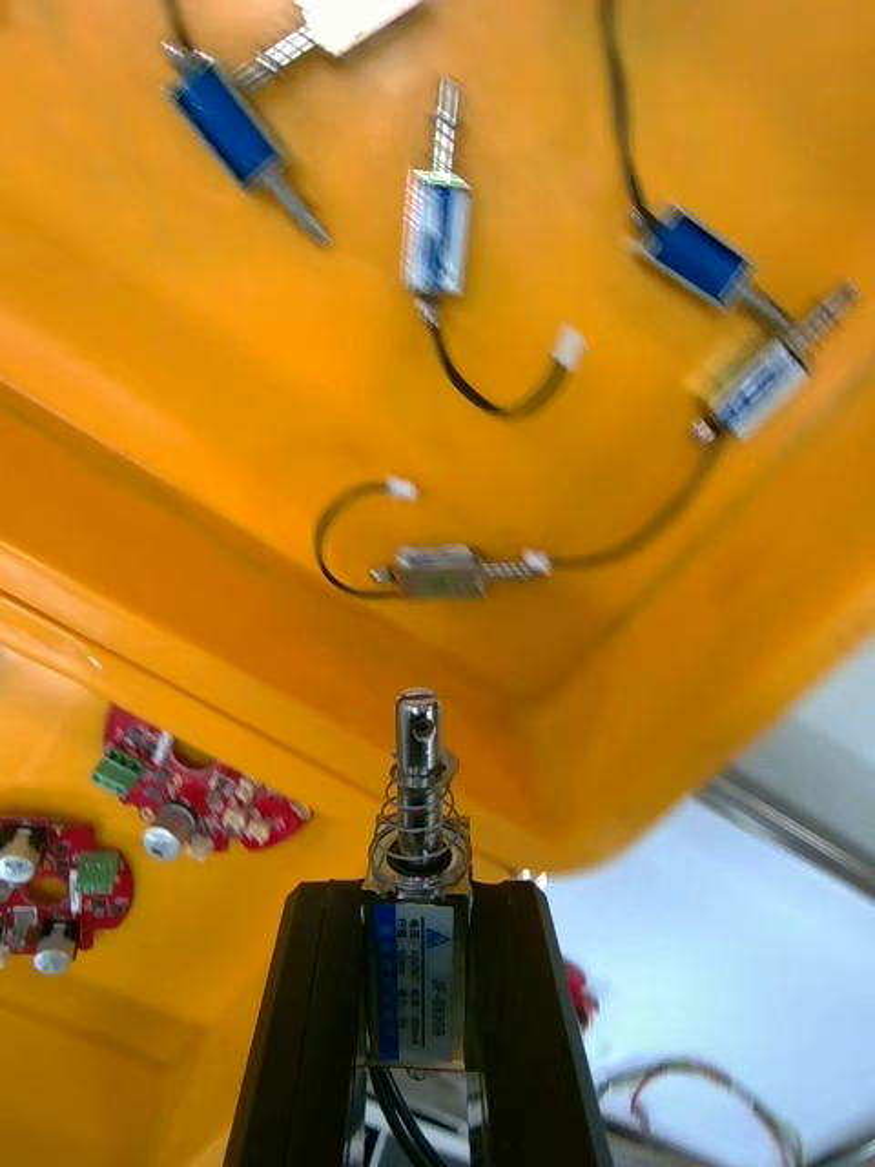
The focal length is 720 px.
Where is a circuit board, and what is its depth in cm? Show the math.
Pixel: (144, 768)
Opposite edges: (104, 752), (275, 844)
Apparent size = sqrt((275 - 104)^2 + (844 - 752)^2) = 194 px
True size: about 7.8 cm
Depth = focal length * true size / apparent size = 720 * 7.8 / 194 = 28.9 cm
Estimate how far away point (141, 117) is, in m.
0.20
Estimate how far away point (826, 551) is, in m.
0.20
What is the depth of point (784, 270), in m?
0.21
